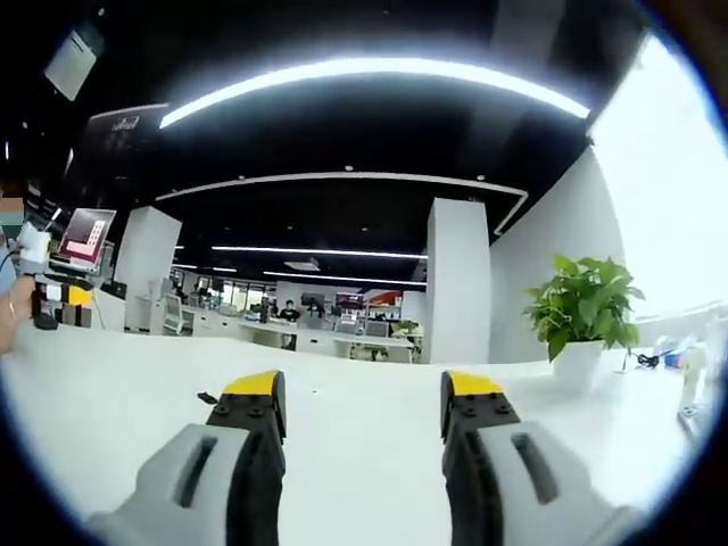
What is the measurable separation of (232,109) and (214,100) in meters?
0.388

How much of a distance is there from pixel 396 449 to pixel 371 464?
0.175 ft

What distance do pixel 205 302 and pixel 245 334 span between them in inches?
94.82

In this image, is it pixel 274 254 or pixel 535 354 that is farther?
pixel 274 254

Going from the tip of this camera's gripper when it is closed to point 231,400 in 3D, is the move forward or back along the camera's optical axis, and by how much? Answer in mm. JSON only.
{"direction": "back", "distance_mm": 51}

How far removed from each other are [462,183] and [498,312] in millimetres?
1961

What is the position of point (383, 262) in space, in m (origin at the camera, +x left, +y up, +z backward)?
(-0.413, 0.186, -4.739)

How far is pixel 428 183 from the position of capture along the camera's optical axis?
2661mm

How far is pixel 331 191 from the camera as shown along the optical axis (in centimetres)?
305.5

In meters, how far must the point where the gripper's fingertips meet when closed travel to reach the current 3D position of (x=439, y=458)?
0.218

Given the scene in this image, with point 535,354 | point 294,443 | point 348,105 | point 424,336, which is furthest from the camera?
point 424,336

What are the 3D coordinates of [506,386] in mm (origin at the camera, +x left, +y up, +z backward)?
(-415, -331, -545)

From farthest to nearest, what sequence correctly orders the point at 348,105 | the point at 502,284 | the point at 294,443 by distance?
the point at 502,284
the point at 348,105
the point at 294,443

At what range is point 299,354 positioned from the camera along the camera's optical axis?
3.269 ft

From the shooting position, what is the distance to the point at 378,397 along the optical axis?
0.496 m

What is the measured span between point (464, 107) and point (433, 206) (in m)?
1.458

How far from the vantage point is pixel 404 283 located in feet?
15.178

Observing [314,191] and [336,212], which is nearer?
[314,191]

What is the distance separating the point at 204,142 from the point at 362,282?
3668 millimetres

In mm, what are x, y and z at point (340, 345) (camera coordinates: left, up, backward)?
(244, -806, -2535)

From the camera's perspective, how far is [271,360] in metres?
0.766

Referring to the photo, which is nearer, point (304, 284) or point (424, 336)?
point (424, 336)

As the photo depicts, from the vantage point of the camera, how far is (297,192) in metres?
3.116

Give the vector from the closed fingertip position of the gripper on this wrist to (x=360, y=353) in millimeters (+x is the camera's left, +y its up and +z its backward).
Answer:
(65, -1417, -4032)

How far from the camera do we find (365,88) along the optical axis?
5.031 ft

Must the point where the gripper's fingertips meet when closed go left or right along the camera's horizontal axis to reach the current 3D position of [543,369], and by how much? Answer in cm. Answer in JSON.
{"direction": "right", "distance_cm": 70.1}

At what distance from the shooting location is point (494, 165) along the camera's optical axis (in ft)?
6.872
